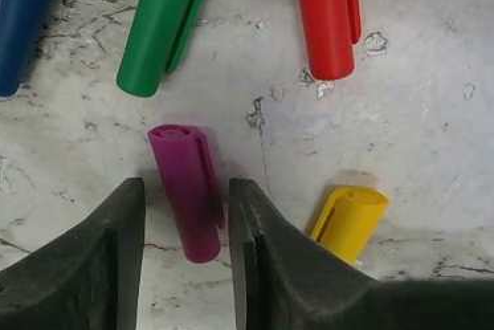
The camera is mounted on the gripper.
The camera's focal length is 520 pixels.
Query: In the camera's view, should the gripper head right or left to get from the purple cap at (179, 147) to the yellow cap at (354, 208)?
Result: Right.
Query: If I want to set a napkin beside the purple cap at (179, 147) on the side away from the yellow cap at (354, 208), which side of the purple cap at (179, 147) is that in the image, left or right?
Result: Left.
